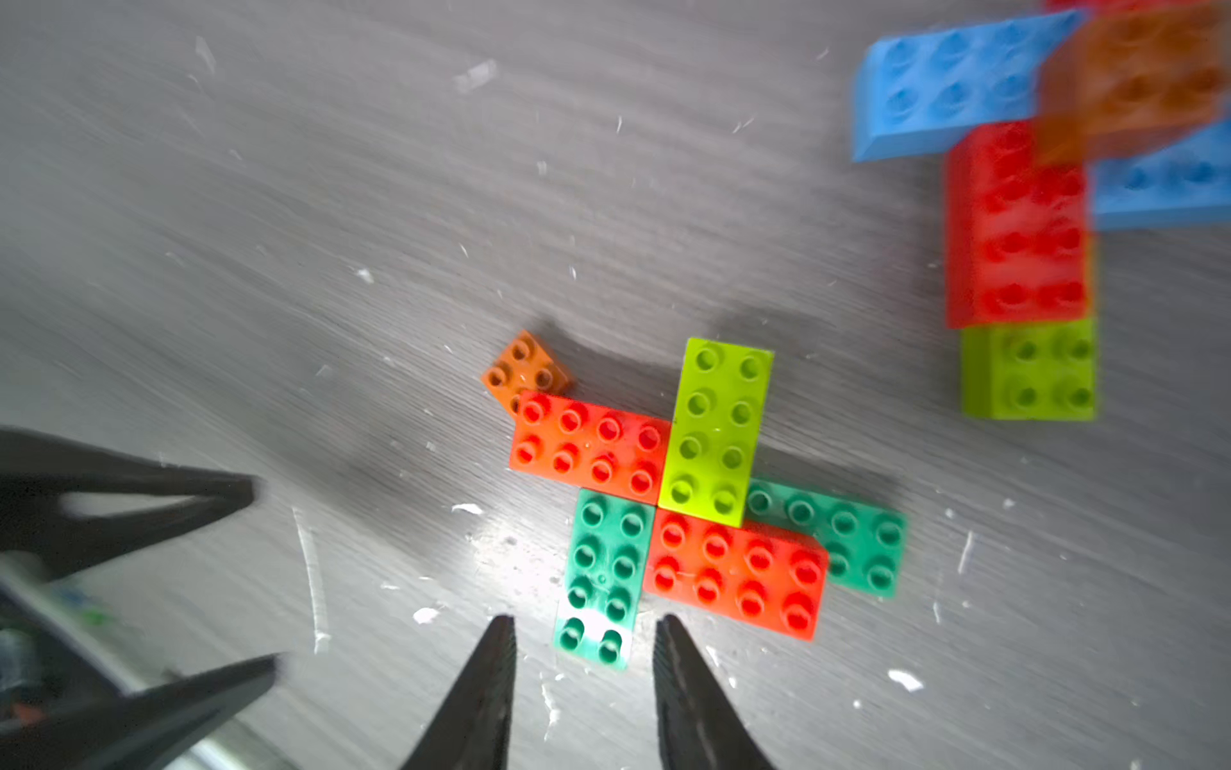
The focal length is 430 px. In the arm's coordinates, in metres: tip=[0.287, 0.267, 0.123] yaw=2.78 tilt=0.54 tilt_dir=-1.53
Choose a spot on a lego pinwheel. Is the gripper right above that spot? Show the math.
Lego pinwheel: at (692, 505)
Going straight down, the gripper lands at: (640, 534)
Offset right in the picture ≈ 0.020 m
Offset up in the picture ≈ 0.012 m
Picture right, in the arm's axes = (cos(yaw), sin(yaw)) = (cos(2.78), sin(2.78)) = (-0.935, 0.354)
Picture up, in the arm's axes = (-sin(yaw), cos(yaw)) = (-0.354, -0.935)
Move = offset right * picture right + offset up * picture up = 0.020 * (-0.935, 0.354) + 0.012 * (-0.354, -0.935) = (-0.023, -0.004) m
Goal = tip + move = (0.287, 0.267) + (-0.023, -0.004) = (0.264, 0.263) m
Length of the move = sqrt((-0.023)^2 + (-0.004)^2) = 0.023 m
Lined up (within 0.02 m)? 0.023 >= 0.02, so no
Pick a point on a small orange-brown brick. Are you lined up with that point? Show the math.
Small orange-brown brick: at (522, 370)
Going straight down, the gripper lands at: (640, 534)
Offset right in the picture ≈ -0.058 m
Offset up in the picture ≈ 0.062 m
Picture right, in the arm's axes = (cos(yaw), sin(yaw)) = (cos(2.78), sin(2.78)) = (-0.935, 0.354)
Picture up, in the arm's axes = (-sin(yaw), cos(yaw)) = (-0.354, -0.935)
Move = offset right * picture right + offset up * picture up = -0.058 * (-0.935, 0.354) + 0.062 * (-0.354, -0.935) = (0.032, -0.079) m
Goal = tip + move = (0.287, 0.267) + (0.032, -0.079) = (0.319, 0.188) m
Length of the move = sqrt(0.032^2 + (-0.079)^2) = 0.085 m
Lined up (within 0.02 m)? 0.085 >= 0.02, so no
